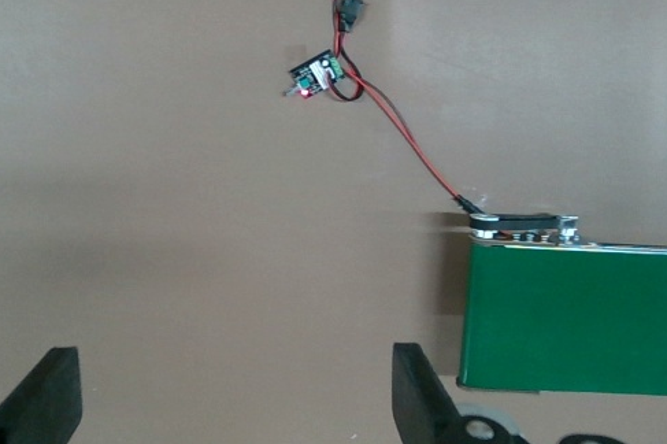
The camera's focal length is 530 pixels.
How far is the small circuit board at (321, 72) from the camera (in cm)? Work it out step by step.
True size ~ 6.0 cm
Opposite edges: (290, 89), (339, 63)
Size in the image = sqrt((339 - 290)**2 + (89 - 63)**2) = 55 px
Depth = focal length * true size / size in the image = 530 * 6.0 / 55 = 57.8 cm
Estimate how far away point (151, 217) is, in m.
0.590
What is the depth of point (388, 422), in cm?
61.3
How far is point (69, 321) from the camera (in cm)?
60.0
